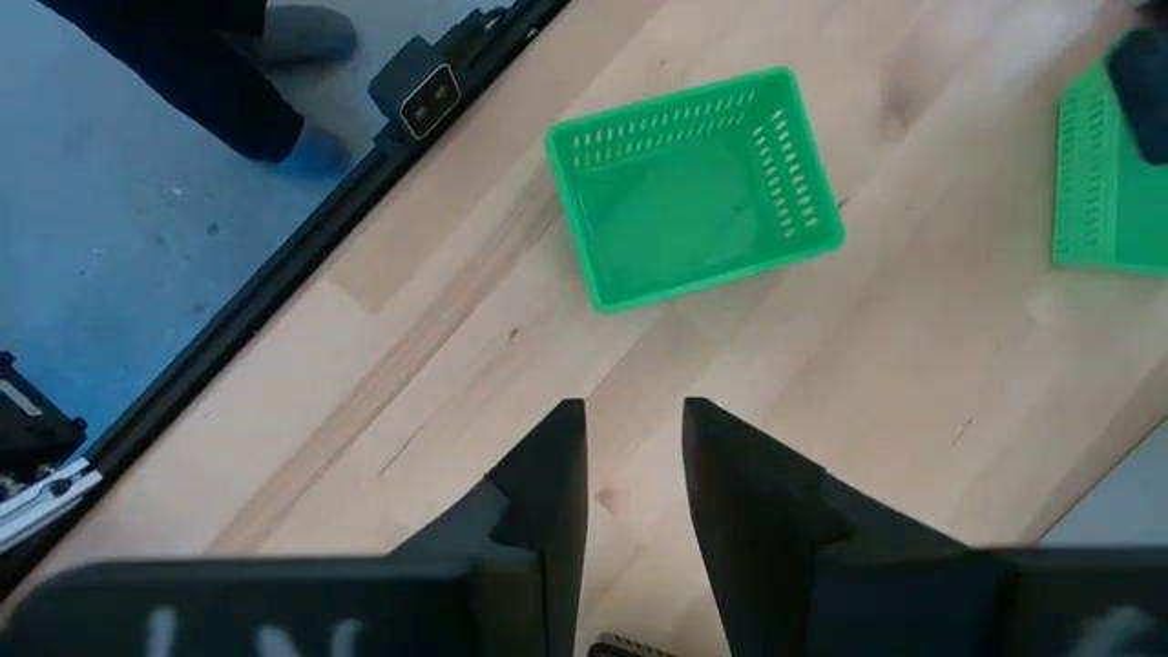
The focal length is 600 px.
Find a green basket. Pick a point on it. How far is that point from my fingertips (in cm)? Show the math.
Where the fingertips would meet: pixel (639, 428), depth: about 10.9 cm
Green basket: pixel (1114, 188), depth: about 37.5 cm
Ahead = object depth - fingertip depth = 37.5 - 10.9 = 26.6 cm
Right of the fingertips: about 33.0 cm
Down from the fingertips: about -10.7 cm
Total distance = sqrt(ahead^2 + right^2 + down^2) = sqrt(26.6^2 + 33.0^2 + (-10.7)^2) = 43.7 cm
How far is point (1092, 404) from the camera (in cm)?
40.8
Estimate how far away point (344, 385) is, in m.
0.384
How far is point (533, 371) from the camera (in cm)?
38.9
